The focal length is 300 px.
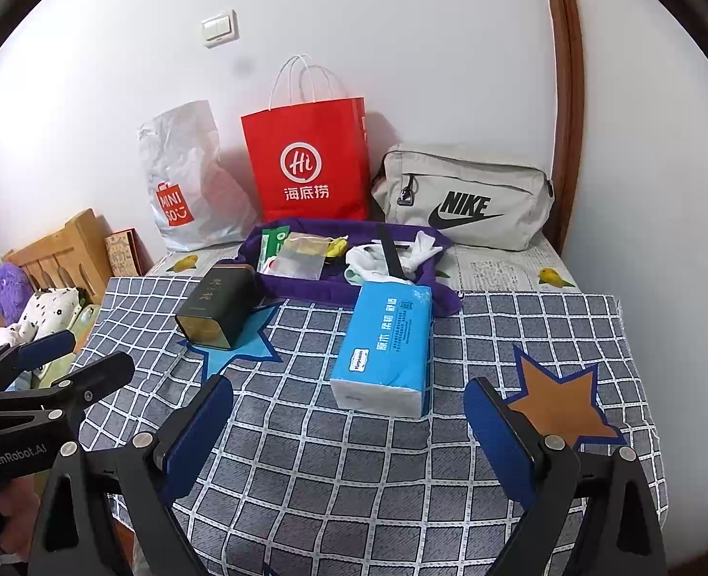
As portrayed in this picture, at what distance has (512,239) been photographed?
1.675ft

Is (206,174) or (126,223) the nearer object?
(206,174)

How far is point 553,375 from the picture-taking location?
0.965ft

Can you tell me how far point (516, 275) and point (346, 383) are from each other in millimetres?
357

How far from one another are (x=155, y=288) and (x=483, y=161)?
2.232 ft

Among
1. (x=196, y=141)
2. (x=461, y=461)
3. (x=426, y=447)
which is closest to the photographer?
(x=461, y=461)

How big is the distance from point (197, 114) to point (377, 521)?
67.2 centimetres

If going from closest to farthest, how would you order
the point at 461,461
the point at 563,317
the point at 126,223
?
the point at 461,461, the point at 563,317, the point at 126,223

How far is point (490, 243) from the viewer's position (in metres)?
0.53

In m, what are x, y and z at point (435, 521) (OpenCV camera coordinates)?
(0.069, 0.193, 0.183)

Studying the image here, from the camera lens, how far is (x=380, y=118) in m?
0.58

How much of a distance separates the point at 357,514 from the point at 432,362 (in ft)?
0.63

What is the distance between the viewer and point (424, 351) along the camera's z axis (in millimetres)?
284

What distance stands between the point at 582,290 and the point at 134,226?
1.34m

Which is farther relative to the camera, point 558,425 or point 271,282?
point 271,282

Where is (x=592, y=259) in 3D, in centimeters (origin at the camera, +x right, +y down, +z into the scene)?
(55.2, -7.0, 52.0)

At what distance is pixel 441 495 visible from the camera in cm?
19.9

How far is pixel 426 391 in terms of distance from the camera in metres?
0.30

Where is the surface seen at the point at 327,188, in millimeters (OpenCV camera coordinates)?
(-53, -198, 566)

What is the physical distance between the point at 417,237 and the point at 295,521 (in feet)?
1.38

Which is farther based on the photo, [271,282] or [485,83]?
[485,83]

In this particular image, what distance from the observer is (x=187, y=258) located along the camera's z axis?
1.968 ft

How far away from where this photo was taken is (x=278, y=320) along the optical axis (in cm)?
41.5
